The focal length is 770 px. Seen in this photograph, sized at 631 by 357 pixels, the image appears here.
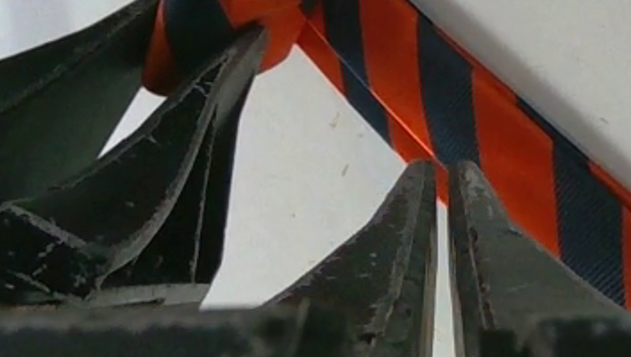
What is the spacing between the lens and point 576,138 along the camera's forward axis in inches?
8.08

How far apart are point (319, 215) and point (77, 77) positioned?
4.82 inches

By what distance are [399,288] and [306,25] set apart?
18.5 centimetres

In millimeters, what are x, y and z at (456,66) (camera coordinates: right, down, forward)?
(41, -33, 221)

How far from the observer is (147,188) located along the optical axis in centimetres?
17.7

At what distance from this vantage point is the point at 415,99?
0.763 ft

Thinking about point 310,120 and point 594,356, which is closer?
point 594,356

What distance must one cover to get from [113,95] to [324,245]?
11.2cm

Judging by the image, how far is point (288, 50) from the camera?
0.847 ft

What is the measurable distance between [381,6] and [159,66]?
0.226ft

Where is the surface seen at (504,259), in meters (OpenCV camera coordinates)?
(0.023, 0.010, 0.093)

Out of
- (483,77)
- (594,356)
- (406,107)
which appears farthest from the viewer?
(406,107)

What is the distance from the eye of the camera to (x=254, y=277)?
1.168 ft

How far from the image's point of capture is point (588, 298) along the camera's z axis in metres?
0.08

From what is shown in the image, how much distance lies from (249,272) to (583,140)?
0.19 metres

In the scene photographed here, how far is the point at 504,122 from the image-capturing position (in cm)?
21.3

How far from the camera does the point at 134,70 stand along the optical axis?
23.6cm

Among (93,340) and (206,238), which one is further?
(206,238)

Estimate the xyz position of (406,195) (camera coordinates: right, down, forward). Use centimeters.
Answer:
(1.5, 0.3, 12.2)

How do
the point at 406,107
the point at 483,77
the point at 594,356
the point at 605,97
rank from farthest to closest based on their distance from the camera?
the point at 406,107 > the point at 483,77 > the point at 605,97 > the point at 594,356

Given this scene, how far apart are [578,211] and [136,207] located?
112mm

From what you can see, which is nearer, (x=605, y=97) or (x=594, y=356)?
(x=594, y=356)

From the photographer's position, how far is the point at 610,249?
19.8 centimetres
